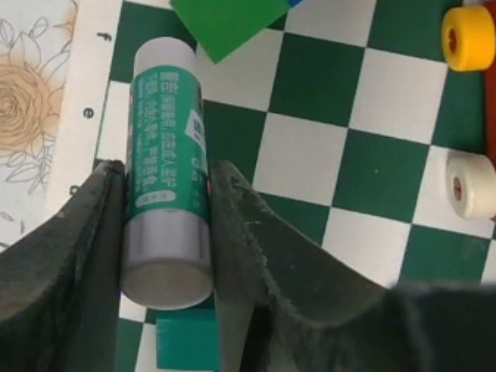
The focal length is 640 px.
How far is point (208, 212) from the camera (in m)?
0.139
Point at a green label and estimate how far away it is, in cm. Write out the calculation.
Location: (167, 152)
Endpoints: (128, 143), (205, 143)
Size in pixels = 205 - 128 = 77 px
Actual size ≈ 1.8 cm
Distance = focal length × actual size / size in pixels = 640 × 1.8 / 77 = 15.0 cm
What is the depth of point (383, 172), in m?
0.289
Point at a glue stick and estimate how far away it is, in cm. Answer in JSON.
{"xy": [167, 262], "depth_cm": 12.3}
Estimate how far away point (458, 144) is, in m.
0.285
